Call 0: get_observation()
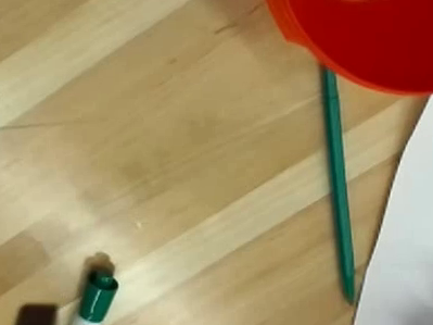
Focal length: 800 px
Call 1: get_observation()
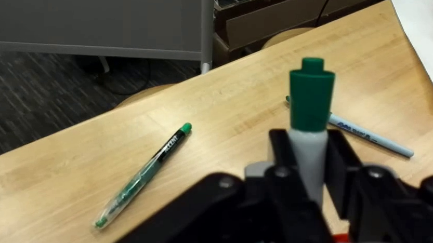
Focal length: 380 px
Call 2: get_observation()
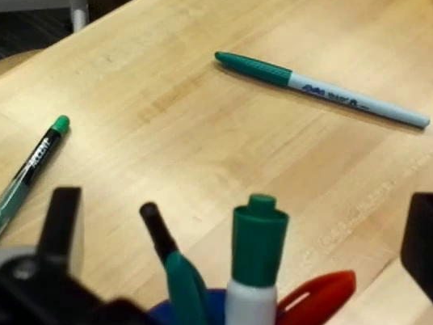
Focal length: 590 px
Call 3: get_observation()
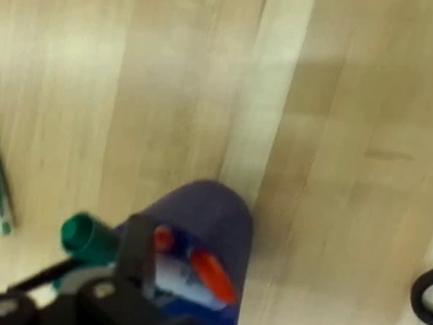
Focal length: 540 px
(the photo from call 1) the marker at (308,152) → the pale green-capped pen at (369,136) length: 272 mm
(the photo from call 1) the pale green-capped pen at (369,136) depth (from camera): 397 mm
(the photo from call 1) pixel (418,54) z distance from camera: 495 mm
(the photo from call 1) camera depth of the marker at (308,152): 156 mm
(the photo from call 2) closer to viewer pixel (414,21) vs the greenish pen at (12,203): The greenish pen at (12,203)
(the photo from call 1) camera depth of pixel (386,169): 125 mm
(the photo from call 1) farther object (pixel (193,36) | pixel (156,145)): Pixel (193,36)
